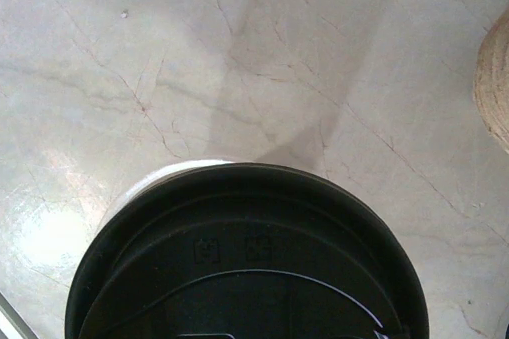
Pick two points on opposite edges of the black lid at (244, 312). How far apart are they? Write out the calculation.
True size: about 8.8 cm
Endpoints: (67, 312), (426, 312)
Apparent size = 426 - 67 = 359 px
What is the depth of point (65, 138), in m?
0.239
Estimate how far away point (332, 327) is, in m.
0.080
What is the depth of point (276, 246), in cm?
7.8
